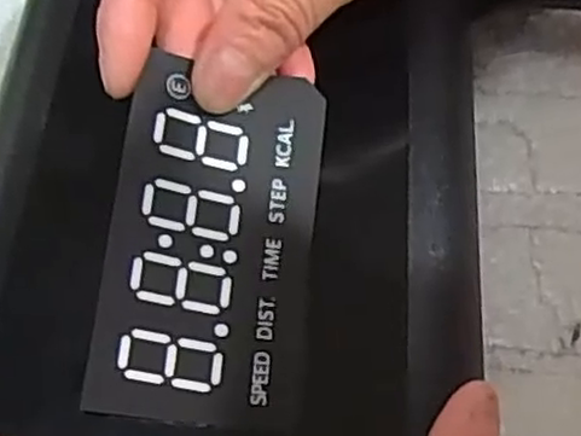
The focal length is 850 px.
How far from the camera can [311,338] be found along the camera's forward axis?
0.201m

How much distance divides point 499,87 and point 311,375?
154 millimetres

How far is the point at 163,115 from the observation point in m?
0.214

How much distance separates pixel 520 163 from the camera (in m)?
0.286

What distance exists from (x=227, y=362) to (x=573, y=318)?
0.117 meters

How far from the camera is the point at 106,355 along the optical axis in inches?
7.60

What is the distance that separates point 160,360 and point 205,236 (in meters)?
0.033

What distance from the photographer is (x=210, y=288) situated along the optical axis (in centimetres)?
20.4

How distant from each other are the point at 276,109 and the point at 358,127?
7.6cm

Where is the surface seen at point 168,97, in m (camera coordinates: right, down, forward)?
(-0.031, -0.030, 0.216)

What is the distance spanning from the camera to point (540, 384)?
24.7 centimetres

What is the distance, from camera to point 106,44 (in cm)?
20.7

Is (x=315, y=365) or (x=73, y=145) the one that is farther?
(x=73, y=145)

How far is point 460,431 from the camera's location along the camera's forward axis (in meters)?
0.178

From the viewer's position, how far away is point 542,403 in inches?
9.63

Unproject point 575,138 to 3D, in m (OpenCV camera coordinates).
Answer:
(0.095, -0.026, 0.291)

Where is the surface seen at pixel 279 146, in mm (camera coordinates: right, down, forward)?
(-3, -18, 219)

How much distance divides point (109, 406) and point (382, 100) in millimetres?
154

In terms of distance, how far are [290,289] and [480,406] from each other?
53 millimetres
